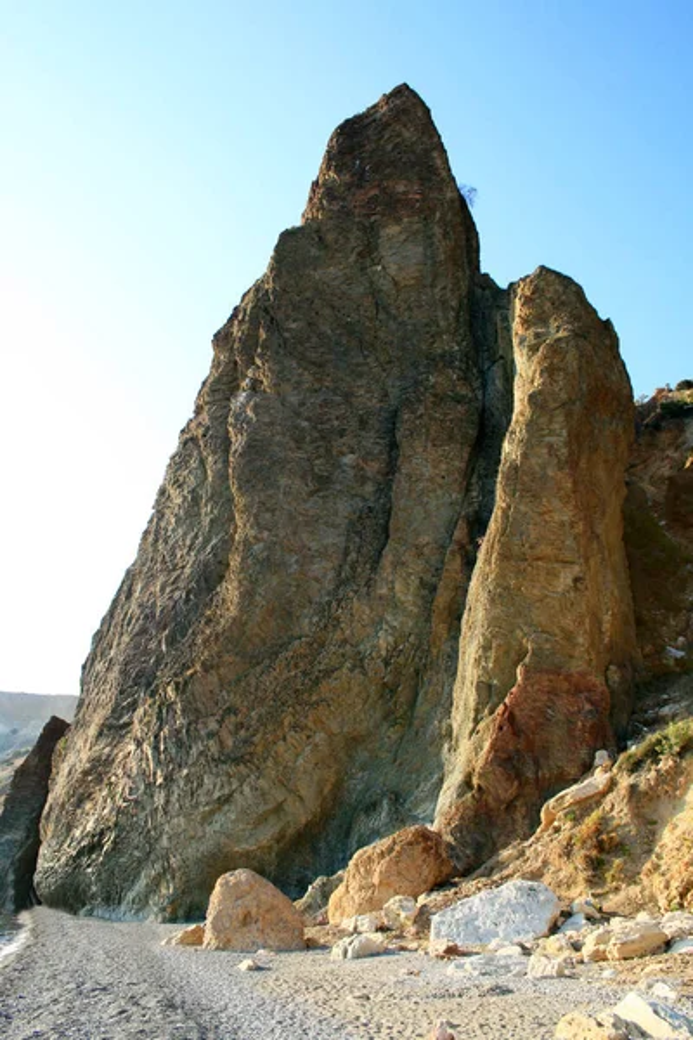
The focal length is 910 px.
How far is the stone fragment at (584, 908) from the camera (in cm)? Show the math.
Edge pixels: (571, 908), (599, 908)
True size ≈ 31.6 cm
Apparent size = 599 - 571 = 28 px
Distance from the camera = focal length * true size / apparent size = 910 * 31.6 / 28 = 1027.0 cm
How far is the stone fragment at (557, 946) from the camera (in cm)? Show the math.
Edge pixels: (536, 947), (575, 952)
True size ≈ 37.7 cm
Apparent size = sqrt((575 - 536)^2 + (952 - 947)^2) = 39 px
Distance from the camera = focal length * true size / apparent size = 910 * 37.7 / 39 = 879.7 cm
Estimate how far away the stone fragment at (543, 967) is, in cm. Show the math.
Edge pixels: (526, 967), (565, 967)
True size ≈ 33.6 cm
Apparent size = 565 - 526 = 39 px
Distance from the camera = focal length * true size / apparent size = 910 * 33.6 / 39 = 784.0 cm
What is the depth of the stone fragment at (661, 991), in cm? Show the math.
Edge pixels: (649, 988), (678, 997)
True size ≈ 21.7 cm
Apparent size = sqrt((678 - 649)^2 + (997 - 988)^2) = 30 px
Distance from the camera = focal length * true size / apparent size = 910 * 21.7 / 30 = 658.2 cm
